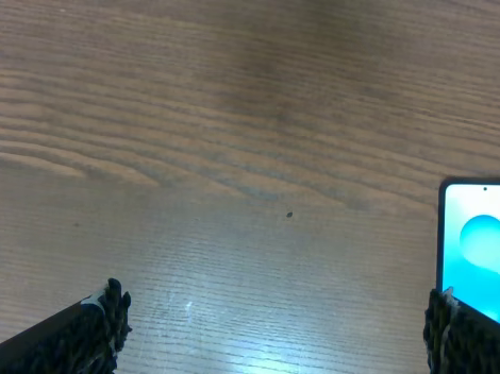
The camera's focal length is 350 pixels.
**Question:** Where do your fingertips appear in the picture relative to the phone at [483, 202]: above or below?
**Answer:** below

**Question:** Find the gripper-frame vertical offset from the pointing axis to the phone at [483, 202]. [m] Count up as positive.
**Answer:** -0.068

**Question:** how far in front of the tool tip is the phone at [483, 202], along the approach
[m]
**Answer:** 0.195

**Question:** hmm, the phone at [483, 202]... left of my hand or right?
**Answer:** right

